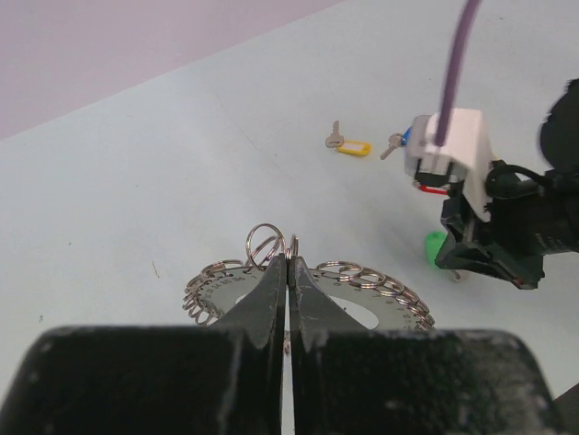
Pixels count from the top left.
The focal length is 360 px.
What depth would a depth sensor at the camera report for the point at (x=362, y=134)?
50.7 centimetres
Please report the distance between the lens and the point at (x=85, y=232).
46.5 centimetres
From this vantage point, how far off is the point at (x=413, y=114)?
51.8 centimetres
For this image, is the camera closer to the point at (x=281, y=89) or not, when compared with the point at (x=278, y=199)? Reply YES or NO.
NO
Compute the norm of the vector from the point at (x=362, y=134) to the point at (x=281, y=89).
16.5 centimetres
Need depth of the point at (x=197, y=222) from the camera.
45.4 centimetres
